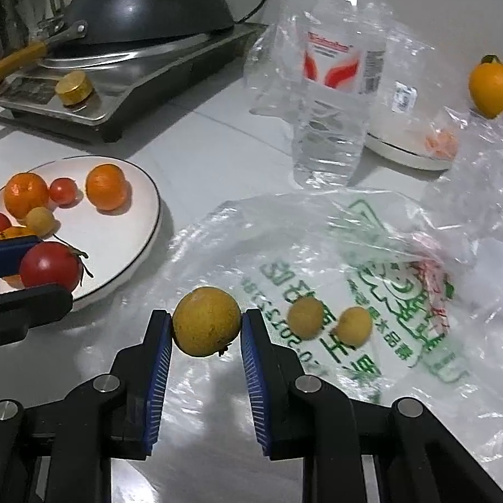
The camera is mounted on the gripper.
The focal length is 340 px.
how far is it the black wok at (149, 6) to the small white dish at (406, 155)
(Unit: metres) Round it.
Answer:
0.39 metres
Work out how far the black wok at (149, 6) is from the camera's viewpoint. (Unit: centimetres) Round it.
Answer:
41 centimetres
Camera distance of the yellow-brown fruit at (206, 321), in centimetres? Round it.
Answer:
11 centimetres
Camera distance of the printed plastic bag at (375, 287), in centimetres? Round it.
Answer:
24 centimetres
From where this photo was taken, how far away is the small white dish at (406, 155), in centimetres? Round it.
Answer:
32 centimetres
